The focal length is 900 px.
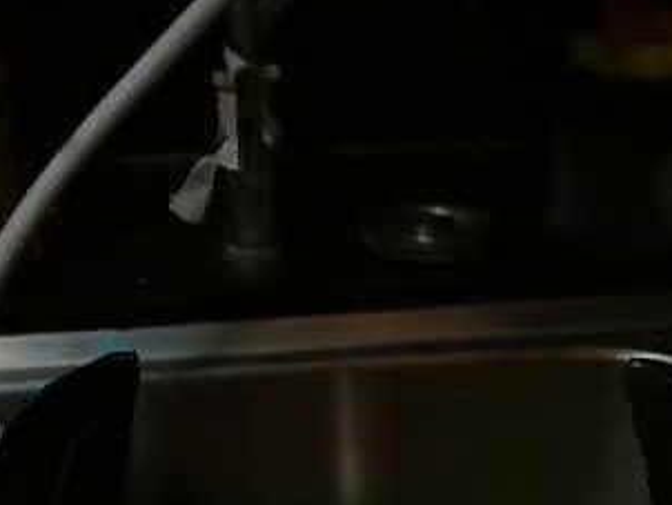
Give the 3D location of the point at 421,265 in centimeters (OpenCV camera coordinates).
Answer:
(4.8, 0.8, 51.6)

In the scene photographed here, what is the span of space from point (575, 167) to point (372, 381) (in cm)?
18.1

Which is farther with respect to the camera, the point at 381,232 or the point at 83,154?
the point at 381,232

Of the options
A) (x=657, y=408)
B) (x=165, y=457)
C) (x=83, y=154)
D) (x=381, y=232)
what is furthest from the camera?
(x=381, y=232)

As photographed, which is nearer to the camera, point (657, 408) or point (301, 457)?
point (657, 408)

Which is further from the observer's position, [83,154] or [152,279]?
[152,279]

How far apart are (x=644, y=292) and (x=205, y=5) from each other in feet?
0.98

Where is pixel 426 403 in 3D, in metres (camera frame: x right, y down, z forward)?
(0.047, 0.079, 0.472)

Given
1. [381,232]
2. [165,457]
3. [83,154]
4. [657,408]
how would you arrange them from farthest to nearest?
1. [381,232]
2. [165,457]
3. [83,154]
4. [657,408]

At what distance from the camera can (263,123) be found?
45.7cm

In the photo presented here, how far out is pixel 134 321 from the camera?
1.564ft

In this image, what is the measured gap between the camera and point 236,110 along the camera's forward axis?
1.490 feet

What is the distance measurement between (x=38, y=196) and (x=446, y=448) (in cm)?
24.6

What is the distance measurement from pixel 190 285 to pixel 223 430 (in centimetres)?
8.4

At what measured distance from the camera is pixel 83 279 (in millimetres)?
508

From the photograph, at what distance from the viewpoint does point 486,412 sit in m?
0.48

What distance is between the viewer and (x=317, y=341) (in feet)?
1.55

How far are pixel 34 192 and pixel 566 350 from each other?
0.906 feet

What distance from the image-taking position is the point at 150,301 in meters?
0.49

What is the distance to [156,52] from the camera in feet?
1.21

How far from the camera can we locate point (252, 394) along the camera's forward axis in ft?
1.51

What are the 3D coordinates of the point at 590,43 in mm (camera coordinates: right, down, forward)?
(144, -118, 516)
